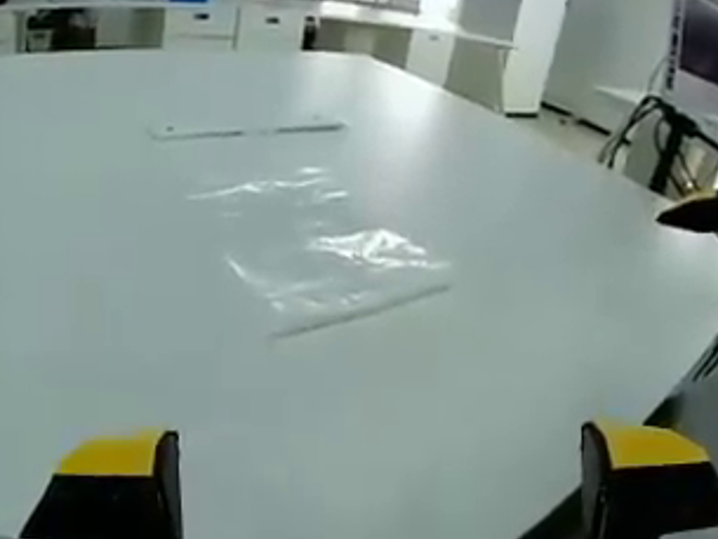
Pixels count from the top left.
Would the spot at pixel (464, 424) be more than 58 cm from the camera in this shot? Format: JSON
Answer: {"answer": false}
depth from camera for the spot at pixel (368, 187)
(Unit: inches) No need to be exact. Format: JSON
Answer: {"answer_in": 22}
